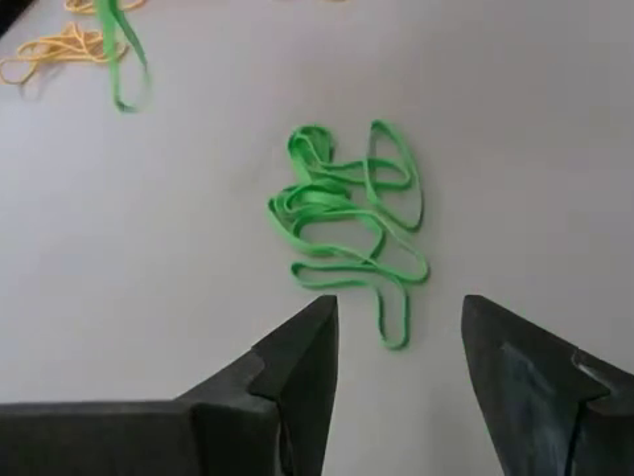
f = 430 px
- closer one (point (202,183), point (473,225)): point (473,225)
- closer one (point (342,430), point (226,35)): point (342,430)
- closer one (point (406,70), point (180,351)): point (180,351)
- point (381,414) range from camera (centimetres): 18
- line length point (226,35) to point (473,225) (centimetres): 26
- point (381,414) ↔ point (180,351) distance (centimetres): 10
